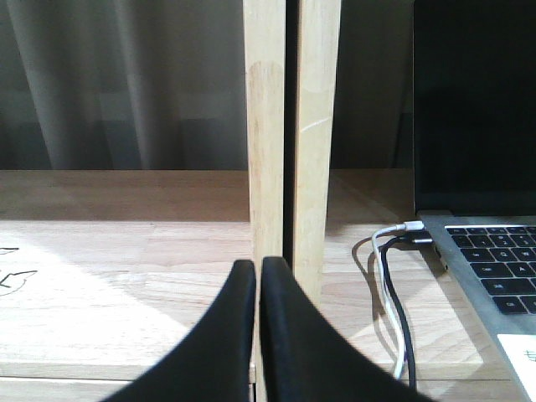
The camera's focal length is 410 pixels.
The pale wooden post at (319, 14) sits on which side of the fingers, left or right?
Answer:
right
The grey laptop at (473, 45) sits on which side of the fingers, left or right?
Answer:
right
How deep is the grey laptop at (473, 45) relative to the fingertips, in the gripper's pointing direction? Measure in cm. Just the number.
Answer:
32.1
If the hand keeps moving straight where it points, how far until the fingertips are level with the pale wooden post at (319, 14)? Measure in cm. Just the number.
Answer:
9.4
